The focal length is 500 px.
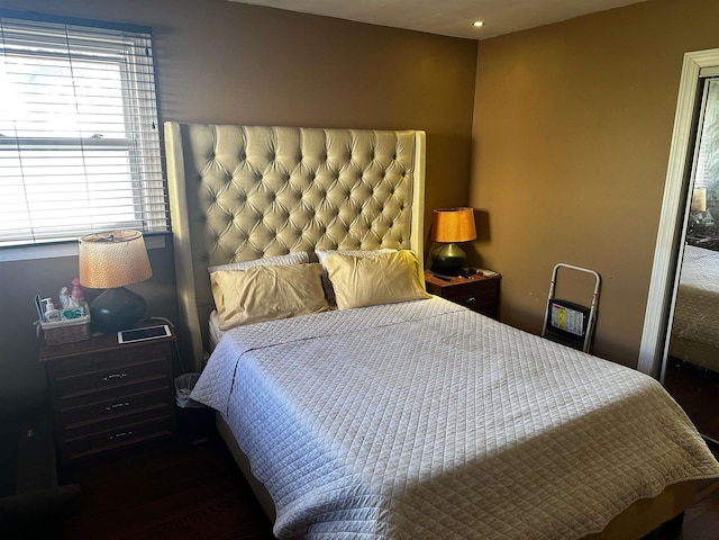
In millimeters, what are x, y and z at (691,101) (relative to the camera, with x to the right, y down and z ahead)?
(1708, -864, 2570)

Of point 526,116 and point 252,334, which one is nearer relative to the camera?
point 252,334

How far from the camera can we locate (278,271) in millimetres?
2828

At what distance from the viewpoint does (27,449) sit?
237 cm

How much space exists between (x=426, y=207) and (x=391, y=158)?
575mm

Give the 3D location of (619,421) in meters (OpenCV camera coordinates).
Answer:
(0.96, 0.56, 1.84)

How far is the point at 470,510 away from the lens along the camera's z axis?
1.45 m

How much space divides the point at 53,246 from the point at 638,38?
332 cm

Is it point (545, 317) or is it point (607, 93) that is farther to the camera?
point (545, 317)

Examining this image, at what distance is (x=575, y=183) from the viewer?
3.19 meters

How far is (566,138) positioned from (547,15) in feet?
2.45

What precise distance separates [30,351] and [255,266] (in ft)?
4.04

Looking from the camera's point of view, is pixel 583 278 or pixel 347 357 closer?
pixel 347 357

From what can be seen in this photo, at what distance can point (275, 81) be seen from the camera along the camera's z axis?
2.98 metres

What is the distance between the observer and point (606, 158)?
3010 millimetres

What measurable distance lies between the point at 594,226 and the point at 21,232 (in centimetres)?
321

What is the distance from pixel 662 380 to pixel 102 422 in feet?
10.0

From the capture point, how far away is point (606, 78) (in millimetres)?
2945

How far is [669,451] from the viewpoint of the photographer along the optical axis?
188cm

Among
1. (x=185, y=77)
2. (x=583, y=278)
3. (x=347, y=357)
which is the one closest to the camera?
(x=347, y=357)

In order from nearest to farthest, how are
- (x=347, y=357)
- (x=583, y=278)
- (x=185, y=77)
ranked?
(x=347, y=357) → (x=185, y=77) → (x=583, y=278)

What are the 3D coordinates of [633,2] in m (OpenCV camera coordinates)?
(1.49, -1.45, 2.71)

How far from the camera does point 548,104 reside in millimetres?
3283
